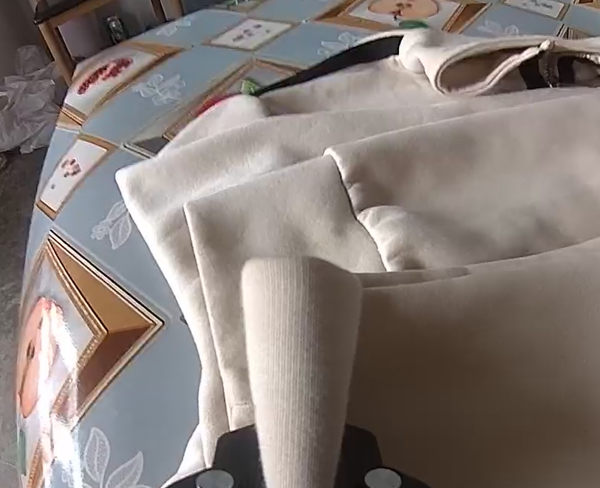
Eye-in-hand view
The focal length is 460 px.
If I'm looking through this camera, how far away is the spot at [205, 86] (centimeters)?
Estimated at 32.9 centimetres.

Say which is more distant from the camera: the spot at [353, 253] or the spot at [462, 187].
The spot at [462, 187] is more distant.

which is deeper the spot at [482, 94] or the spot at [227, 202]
The spot at [482, 94], it's more distant.

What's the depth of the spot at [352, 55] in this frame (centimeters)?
It's 28.9 centimetres away.

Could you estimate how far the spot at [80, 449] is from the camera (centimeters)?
That's 15.8 centimetres.

